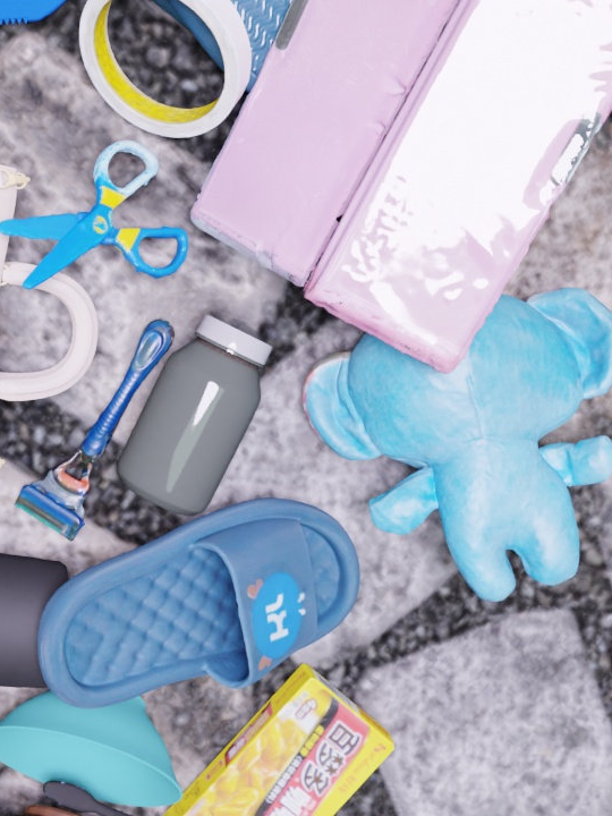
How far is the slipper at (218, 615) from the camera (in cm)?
59.2
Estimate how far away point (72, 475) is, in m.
0.607
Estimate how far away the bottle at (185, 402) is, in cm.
60.0
